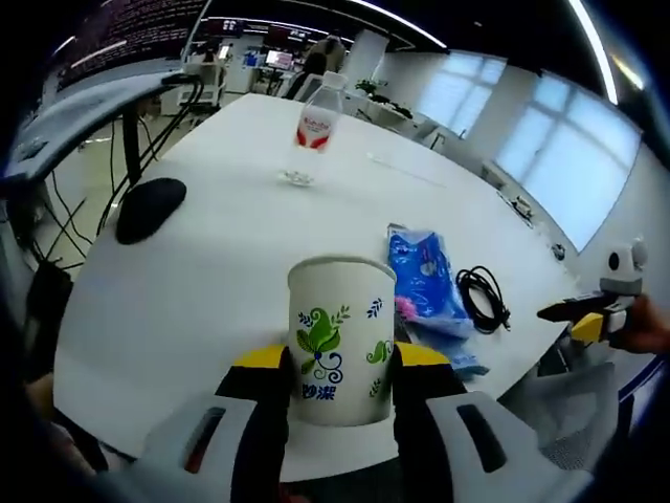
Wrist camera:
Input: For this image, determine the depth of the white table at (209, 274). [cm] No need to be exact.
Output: The white table at (209, 274) sits about 17 centimeters away.
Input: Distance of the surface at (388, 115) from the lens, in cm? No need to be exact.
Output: 303 centimeters or so.
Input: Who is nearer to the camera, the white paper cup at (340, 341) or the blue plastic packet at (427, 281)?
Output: That would be the white paper cup.
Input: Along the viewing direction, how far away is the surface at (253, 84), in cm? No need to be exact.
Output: It's 353 centimeters away.
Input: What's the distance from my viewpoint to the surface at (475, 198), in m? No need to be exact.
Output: Close to 0.76 meters.
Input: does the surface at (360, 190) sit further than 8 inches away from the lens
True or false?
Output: true
